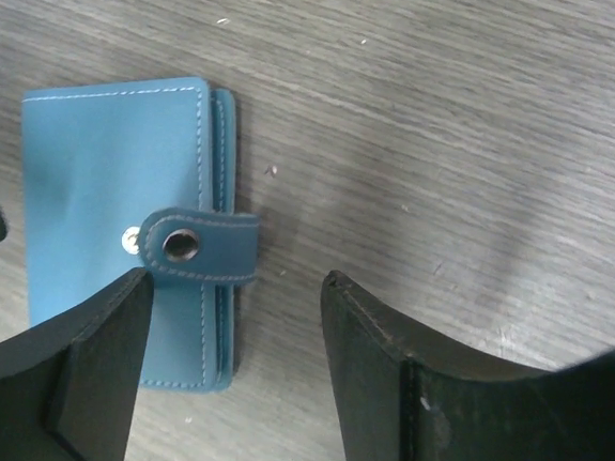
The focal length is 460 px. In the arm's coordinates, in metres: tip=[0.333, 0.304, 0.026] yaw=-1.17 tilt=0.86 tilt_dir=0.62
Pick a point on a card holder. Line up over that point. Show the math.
Card holder: pixel (129, 143)
Spot straight below the gripper: (233, 281)
Error right in the picture ~ -0.034 m
Error up in the picture ~ 0.045 m
Picture right, in the arm's axes = (cos(yaw), sin(yaw)) = (cos(-1.17), sin(-1.17)) = (0.390, -0.921)
Picture up, in the arm's axes = (-sin(yaw), cos(yaw)) = (0.921, 0.390)
Move = error right * picture right + error up * picture up = -0.034 * (0.390, -0.921) + 0.045 * (0.921, 0.390) = (0.028, 0.049) m
Goal = tip + move = (0.333, 0.304) + (0.028, 0.049) = (0.361, 0.353) m
Length of the move = sqrt(0.028**2 + 0.049**2) = 0.056 m
Lined up before moving (within 0.02 m)? 0.056 >= 0.02, so no
